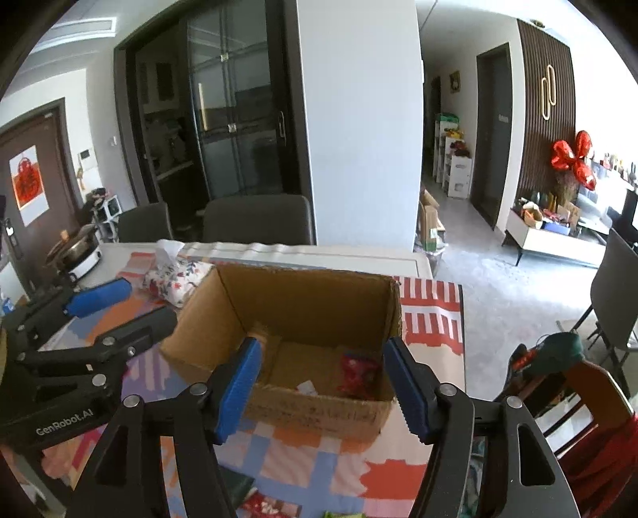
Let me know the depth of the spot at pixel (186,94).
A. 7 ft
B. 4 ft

B

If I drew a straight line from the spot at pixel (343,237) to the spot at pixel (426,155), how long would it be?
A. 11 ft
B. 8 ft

A

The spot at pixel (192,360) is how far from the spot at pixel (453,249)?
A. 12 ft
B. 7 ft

B

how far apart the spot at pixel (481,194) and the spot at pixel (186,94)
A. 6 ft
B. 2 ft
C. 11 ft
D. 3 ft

C

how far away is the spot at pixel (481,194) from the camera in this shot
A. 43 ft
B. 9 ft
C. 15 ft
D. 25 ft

B

